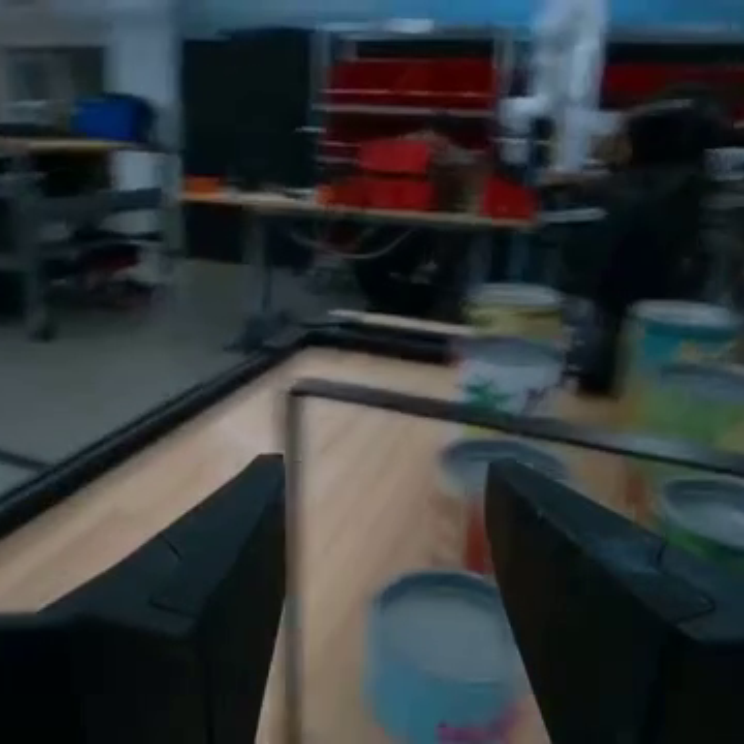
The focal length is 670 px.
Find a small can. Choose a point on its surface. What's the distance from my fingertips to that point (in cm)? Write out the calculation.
Where the fingertips would meet: at (401, 496), depth ≈ 11.0 cm
Small can: at (511, 308), depth ≈ 45.7 cm
Ahead = object depth − fingertip depth = 45.7 − 11.0 = 34.7 cm
Right of the fingertips ≈ 10.7 cm
Down from the fingertips ≈ -6.7 cm
Distance = √(ahead² + right² + down²) = √(34.7² + 10.7² + (-6.7)²) = 36.9 cm
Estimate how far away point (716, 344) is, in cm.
42.5
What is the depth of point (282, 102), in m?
3.707
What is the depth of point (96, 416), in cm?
274.7
